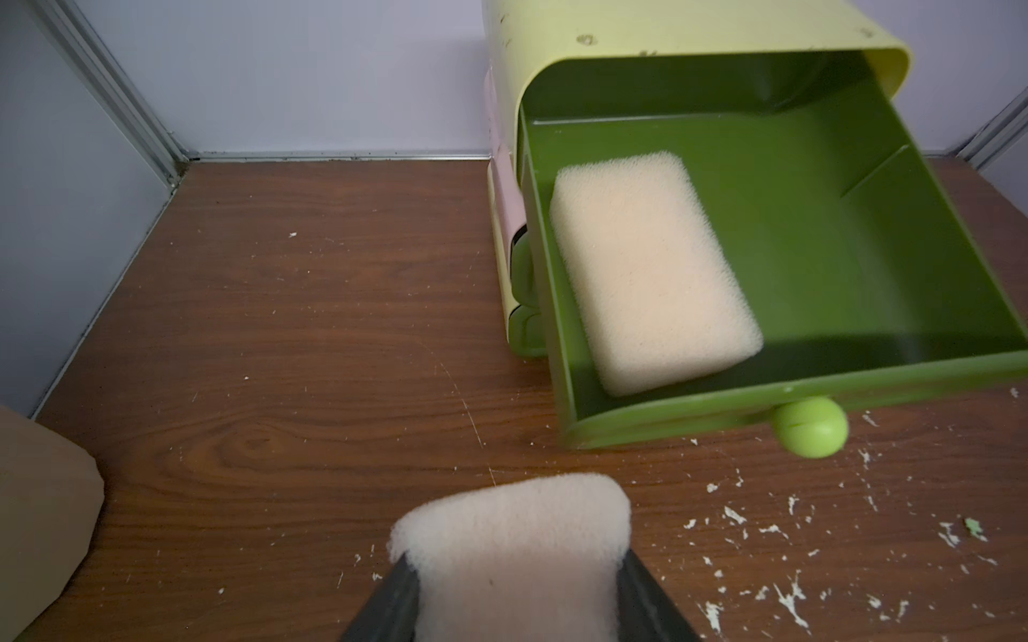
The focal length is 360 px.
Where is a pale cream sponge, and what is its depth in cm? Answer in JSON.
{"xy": [669, 322], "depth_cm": 15.9}
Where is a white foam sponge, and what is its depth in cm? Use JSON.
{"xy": [515, 551], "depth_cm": 8.9}
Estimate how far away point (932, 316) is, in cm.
16.5
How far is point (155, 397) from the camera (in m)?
0.306
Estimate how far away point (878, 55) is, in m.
0.176
